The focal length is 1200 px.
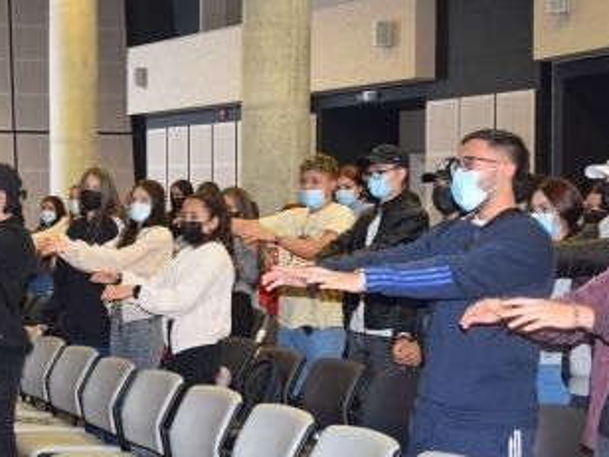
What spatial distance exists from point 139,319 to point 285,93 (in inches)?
135

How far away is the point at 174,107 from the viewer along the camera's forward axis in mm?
17481

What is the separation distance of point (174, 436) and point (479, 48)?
328 inches

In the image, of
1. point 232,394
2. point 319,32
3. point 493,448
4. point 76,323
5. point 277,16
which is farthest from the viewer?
point 319,32

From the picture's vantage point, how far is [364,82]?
13.6m

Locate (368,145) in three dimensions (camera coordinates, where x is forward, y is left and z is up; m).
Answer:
(15.06, -0.80, 1.03)

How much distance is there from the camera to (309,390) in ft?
18.0

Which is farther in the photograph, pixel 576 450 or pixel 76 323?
pixel 76 323

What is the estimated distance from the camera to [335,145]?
48.9 ft

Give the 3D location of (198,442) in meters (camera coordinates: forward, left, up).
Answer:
(4.67, 0.41, -0.83)

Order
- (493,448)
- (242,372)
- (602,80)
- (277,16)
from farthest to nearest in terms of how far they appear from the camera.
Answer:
(602,80), (277,16), (242,372), (493,448)

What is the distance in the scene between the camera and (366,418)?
5006 millimetres

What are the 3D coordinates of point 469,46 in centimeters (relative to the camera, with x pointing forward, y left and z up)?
(1250, -169, 187)

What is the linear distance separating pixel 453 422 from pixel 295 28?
6.33 metres

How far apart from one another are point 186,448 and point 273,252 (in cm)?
298

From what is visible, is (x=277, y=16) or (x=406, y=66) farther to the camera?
(x=406, y=66)

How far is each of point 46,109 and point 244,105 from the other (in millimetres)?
10175

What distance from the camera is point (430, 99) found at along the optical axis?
1305 cm

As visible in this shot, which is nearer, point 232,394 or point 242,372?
point 232,394

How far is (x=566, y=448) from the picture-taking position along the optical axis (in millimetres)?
4134

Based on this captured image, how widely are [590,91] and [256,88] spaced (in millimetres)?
3639

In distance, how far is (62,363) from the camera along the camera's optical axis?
6083mm

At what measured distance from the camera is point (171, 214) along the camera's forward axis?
27.1 feet
